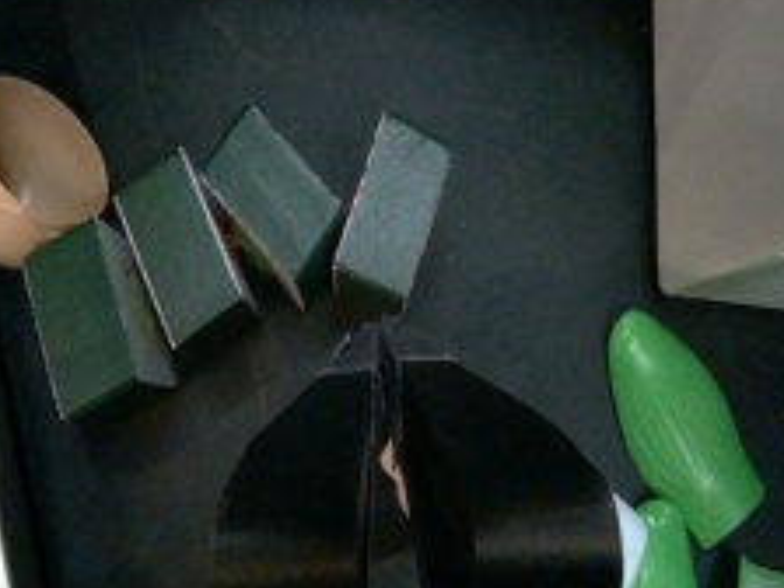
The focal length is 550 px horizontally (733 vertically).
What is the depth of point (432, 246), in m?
0.182
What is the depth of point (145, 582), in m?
0.167
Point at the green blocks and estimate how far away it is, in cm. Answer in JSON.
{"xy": [215, 229], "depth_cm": 14.6}
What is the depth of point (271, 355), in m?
0.177
